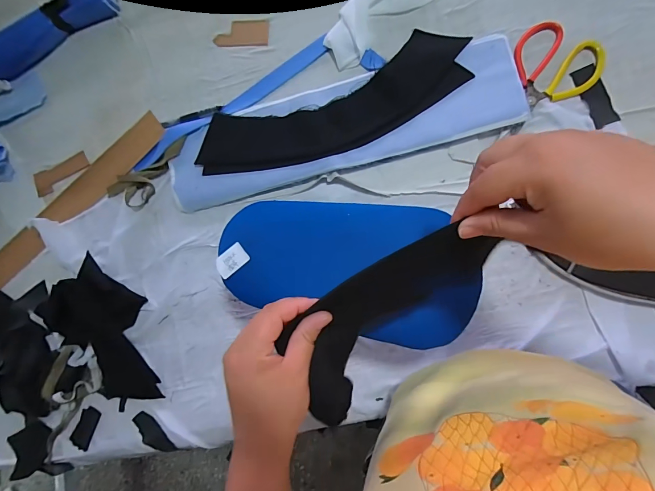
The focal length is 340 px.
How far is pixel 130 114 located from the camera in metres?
0.533

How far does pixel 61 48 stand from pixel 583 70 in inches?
31.19

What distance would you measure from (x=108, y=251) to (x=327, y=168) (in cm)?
35.6

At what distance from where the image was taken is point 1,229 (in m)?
0.564

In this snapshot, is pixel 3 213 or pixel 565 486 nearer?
pixel 565 486

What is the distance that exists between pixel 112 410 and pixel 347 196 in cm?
47.7

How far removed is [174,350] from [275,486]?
1.025 ft

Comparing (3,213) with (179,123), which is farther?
(3,213)

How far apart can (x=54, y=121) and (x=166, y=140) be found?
0.686 feet

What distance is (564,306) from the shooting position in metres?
0.430

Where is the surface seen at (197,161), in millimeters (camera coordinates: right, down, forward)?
(-191, -123, 492)

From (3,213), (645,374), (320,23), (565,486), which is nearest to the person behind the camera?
(565,486)

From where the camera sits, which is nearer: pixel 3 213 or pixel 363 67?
pixel 363 67

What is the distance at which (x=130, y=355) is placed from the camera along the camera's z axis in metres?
0.495

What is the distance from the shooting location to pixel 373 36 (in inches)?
18.96

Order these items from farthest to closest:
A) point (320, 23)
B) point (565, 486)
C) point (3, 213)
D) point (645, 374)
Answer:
1. point (3, 213)
2. point (320, 23)
3. point (645, 374)
4. point (565, 486)

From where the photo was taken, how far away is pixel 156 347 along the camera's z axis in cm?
50.1

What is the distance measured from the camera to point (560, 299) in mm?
431

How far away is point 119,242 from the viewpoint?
51.3 cm

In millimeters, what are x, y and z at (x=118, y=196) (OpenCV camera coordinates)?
(-325, -77, 524)

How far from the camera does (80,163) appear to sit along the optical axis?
21.23 inches

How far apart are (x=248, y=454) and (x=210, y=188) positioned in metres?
0.361

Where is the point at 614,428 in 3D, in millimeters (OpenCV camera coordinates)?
(173, 110, 202)
